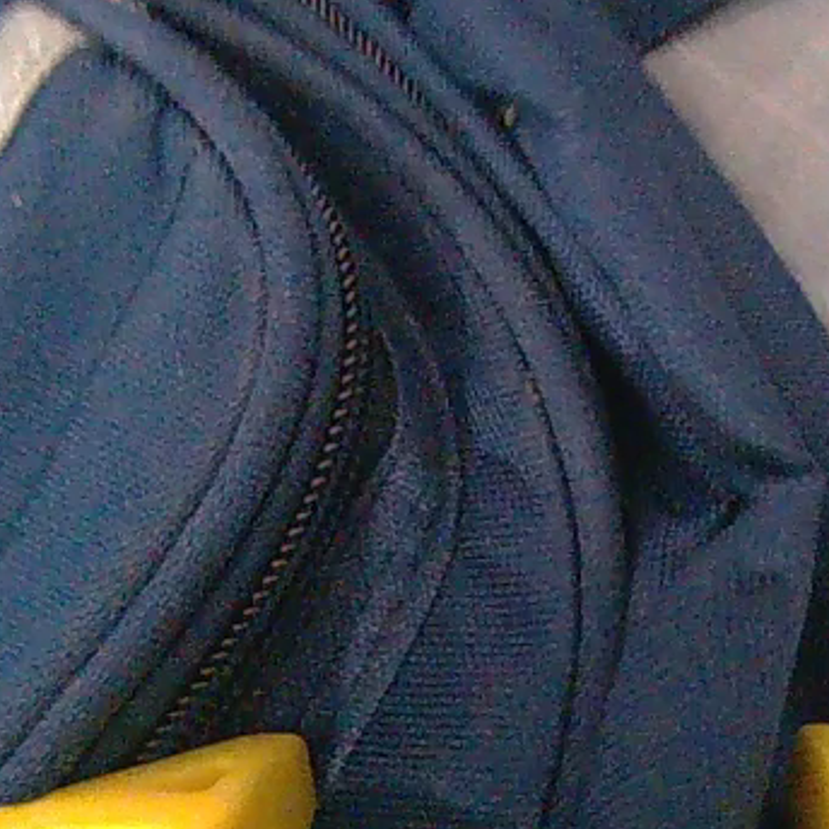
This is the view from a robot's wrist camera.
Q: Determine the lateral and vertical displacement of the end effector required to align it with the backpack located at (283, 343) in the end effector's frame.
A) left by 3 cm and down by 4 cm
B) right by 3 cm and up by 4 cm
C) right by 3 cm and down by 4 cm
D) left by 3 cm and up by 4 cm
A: D
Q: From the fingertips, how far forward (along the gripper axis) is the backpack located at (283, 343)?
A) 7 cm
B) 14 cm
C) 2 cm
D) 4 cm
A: C
